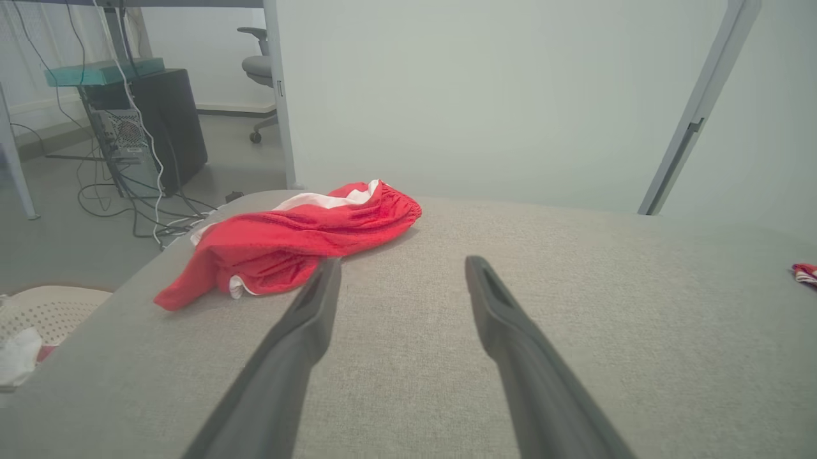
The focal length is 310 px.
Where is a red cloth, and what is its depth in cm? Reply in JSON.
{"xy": [265, 247], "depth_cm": 28.8}
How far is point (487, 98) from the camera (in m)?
0.740
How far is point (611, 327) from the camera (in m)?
0.296
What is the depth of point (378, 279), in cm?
33.9
